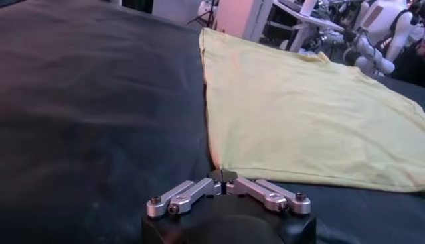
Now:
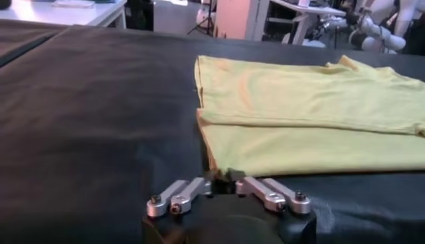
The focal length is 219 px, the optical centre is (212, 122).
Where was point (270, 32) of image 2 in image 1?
[269, 36]
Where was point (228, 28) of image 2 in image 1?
[227, 24]
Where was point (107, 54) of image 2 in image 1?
[90, 27]
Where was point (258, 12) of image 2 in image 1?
[260, 13]
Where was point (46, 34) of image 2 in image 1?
out of view
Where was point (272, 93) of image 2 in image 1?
[259, 96]
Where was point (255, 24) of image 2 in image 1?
[255, 25]
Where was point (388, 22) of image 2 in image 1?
[381, 46]
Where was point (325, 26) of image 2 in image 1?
[322, 38]
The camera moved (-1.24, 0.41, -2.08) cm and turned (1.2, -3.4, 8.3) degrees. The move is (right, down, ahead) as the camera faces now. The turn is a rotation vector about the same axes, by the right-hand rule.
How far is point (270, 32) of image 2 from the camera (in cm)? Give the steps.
In image 1: (269, 36)
Lens distortion: small
Corrected for the turn = (269, 36) rotated by (-1.2, 3.4, -8.3) degrees = (270, 32)
Parallax in x = 270 − 270 = 0 px, too small to triangulate
Depth by eye ≈ 377.9 cm
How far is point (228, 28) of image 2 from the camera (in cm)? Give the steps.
In image 1: (227, 24)
Lens distortion: small
Corrected for the turn = (227, 24) rotated by (-1.2, 3.4, -8.3) degrees = (226, 27)
Parallax in x = 226 − 228 = -2 px, too small to triangulate
Depth by eye ≈ 152.2 cm
